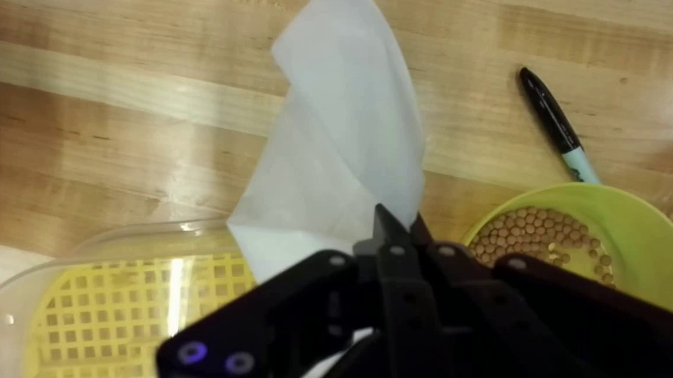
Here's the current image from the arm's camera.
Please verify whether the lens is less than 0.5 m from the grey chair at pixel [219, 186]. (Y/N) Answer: I can't tell, because I don't see any grey chair.
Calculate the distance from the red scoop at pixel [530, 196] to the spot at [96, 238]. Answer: I can't see the red scoop here.
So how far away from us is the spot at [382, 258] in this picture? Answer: It's about 0.120 m away.
